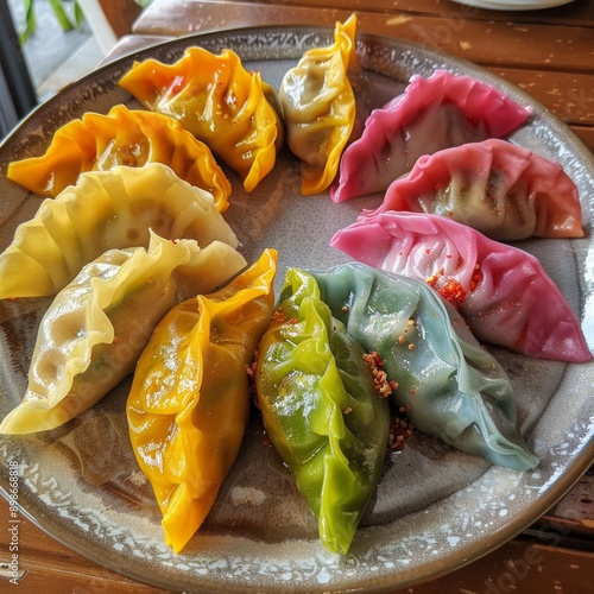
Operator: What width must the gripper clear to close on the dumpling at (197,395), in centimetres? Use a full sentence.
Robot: The estimated width of the dumpling at (197,395) is 3.5 centimetres.
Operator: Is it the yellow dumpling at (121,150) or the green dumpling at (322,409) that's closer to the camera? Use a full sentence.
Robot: Between the yellow dumpling at (121,150) and the green dumpling at (322,409), the one more in the foreground is the green dumpling.
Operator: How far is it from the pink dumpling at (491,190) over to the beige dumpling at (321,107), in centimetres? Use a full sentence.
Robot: The estimated distance from the beige dumpling at (321,107) to the pink dumpling at (491,190) is 7.6 centimetres.
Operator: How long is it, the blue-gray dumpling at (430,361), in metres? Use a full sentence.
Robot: Based on the photo, the length of the blue-gray dumpling at (430,361) is estimated at 0.085 metres.
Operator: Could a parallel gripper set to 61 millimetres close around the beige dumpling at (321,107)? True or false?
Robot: true
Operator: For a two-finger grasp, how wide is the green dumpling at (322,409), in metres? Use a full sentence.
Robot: The green dumpling at (322,409) is roughly 0.037 metres across.
